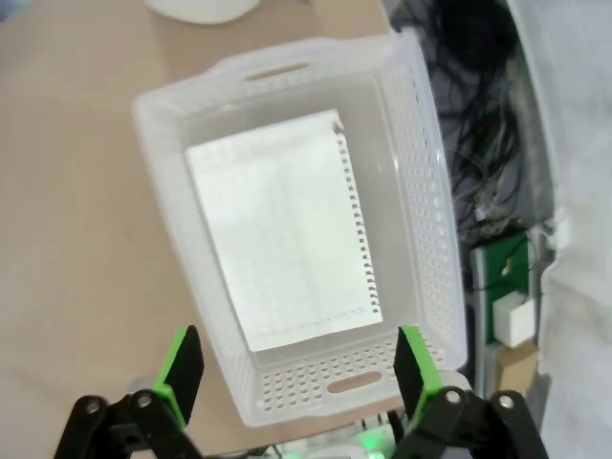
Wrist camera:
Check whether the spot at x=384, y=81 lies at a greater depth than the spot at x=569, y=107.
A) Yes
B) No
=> B)
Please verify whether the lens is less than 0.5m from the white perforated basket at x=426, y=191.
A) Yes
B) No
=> A)
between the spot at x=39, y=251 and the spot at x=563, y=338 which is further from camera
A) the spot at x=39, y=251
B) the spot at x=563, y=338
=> B)
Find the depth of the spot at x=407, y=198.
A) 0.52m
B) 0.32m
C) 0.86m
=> B)
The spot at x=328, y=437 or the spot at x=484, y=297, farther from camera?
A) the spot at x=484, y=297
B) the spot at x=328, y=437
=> A)
